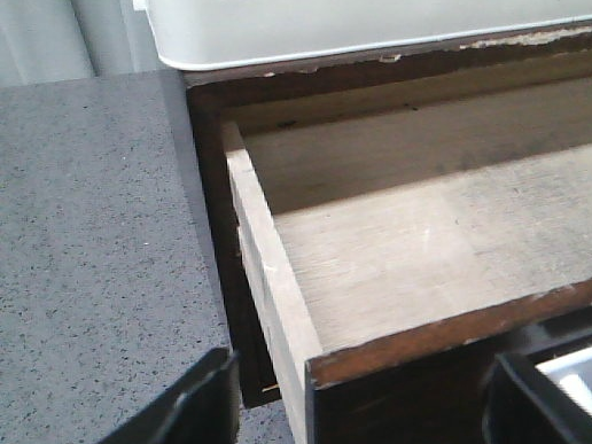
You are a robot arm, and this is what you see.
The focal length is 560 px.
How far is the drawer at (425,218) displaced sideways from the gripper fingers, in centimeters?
3.3 right
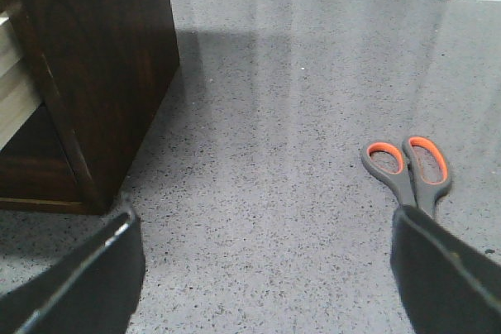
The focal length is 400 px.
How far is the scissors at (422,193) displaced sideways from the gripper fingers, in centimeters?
13.4 right
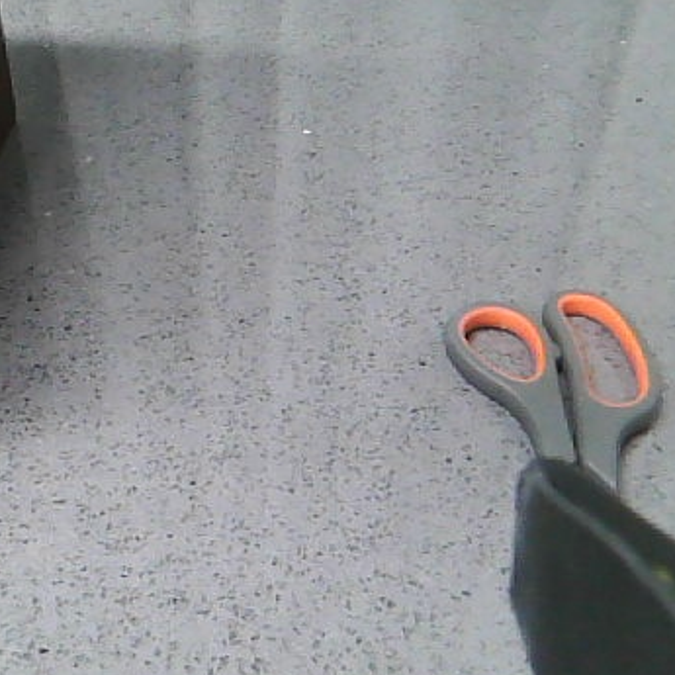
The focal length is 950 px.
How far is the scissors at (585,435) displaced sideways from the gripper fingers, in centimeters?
13.3 right
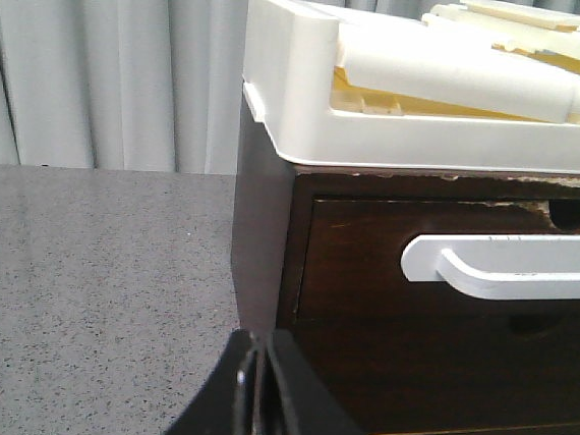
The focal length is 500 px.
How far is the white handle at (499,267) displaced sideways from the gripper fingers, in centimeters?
13.8 right
